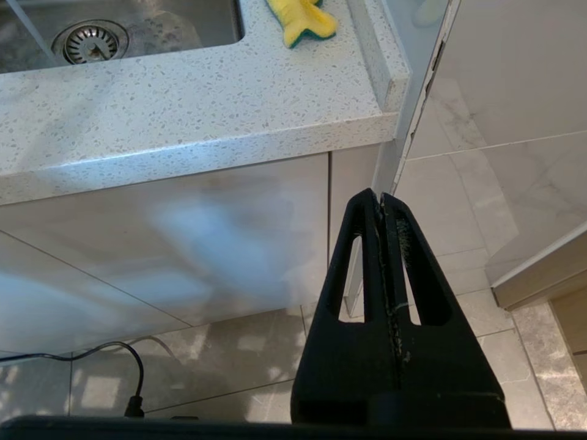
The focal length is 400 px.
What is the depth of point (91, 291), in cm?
60.2
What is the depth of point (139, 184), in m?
0.355
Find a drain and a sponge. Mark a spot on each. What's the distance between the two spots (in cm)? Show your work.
Drain: pixel (92, 41), depth: about 63.2 cm
Sponge: pixel (304, 20), depth: about 33.4 cm
Difference across the image: about 39.0 cm
Depth difference = 63.2 - 33.4 = 29.8 cm
Distance = sqrt(difference across the image^2 + depth difference^2) = sqrt(39.0^2 + 29.8^2) = 49.1 cm
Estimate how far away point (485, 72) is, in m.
0.275
